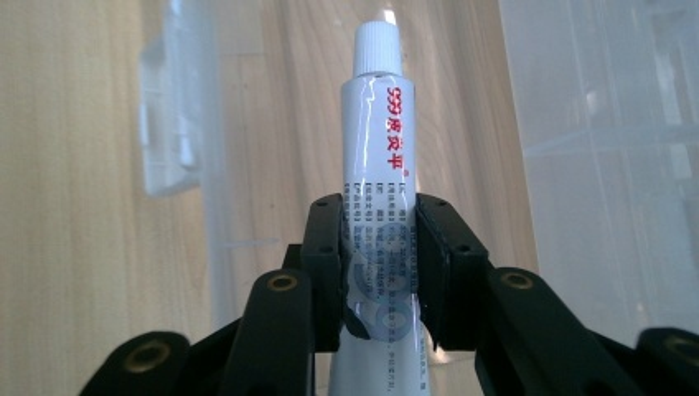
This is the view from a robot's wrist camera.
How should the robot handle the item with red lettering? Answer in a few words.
Grip gently to avoid squeezing it.
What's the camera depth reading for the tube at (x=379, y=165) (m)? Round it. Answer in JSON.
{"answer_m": 0.10}
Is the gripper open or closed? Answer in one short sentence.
The gripper is closed around an object.
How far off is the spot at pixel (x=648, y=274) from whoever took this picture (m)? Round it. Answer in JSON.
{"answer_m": 0.27}
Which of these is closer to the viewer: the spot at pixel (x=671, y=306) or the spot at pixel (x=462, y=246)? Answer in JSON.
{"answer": "spot at pixel (x=462, y=246)"}
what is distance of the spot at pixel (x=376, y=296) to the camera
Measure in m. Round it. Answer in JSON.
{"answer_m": 0.09}
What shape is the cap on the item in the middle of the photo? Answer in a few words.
A short, ridged cylinder.
